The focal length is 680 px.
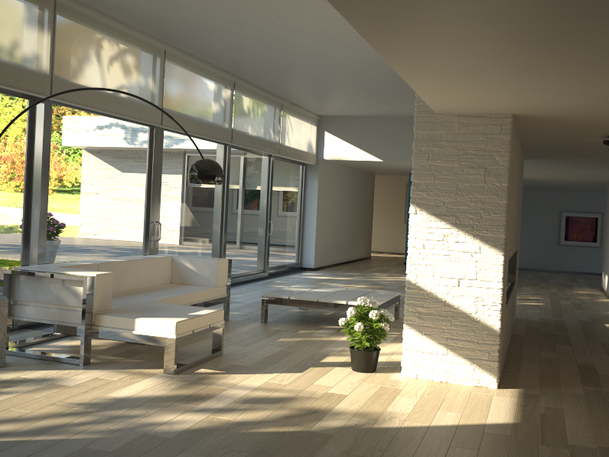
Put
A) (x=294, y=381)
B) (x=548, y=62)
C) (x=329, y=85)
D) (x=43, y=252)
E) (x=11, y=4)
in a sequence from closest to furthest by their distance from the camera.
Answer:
(x=548, y=62), (x=294, y=381), (x=11, y=4), (x=43, y=252), (x=329, y=85)

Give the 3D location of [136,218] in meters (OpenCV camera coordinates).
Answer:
(-1.89, -0.11, 7.68)

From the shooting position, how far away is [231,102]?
31.6 ft

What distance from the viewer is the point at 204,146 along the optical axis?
9.10 metres

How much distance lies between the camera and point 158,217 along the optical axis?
316 inches

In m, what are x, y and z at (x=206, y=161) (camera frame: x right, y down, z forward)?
(-0.77, -0.53, 5.34)

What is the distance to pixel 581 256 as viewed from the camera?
15941mm

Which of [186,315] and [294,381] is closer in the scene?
[294,381]

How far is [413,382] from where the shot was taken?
489 cm

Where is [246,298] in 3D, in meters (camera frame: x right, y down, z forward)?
(-0.76, 0.92, 8.96)

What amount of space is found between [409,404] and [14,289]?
3.09m

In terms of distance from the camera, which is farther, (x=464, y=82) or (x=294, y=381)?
(x=294, y=381)

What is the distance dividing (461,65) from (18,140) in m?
4.27

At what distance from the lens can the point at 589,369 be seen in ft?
18.3

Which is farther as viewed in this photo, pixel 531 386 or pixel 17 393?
pixel 531 386

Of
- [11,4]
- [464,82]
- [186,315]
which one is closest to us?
[464,82]

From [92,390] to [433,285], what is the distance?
244cm

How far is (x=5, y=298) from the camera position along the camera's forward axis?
4.79 m

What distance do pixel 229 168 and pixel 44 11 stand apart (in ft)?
13.4

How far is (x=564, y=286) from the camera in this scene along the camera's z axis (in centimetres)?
1267

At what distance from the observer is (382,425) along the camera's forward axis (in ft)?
12.7

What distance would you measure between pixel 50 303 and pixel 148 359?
84cm

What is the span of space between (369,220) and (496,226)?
12.7 metres
